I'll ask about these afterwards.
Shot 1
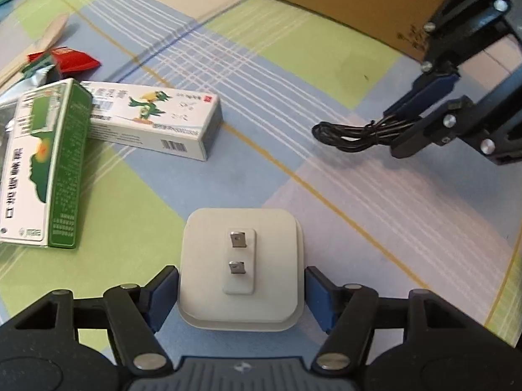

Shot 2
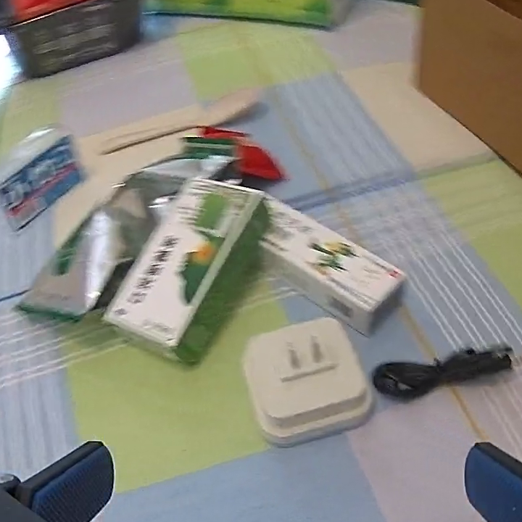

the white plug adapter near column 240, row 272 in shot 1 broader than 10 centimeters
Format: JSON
{"value": false}

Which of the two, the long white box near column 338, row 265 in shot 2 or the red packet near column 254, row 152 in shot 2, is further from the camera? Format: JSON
{"value": "red packet"}

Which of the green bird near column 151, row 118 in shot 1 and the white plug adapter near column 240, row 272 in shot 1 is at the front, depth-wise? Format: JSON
{"value": "white plug adapter"}

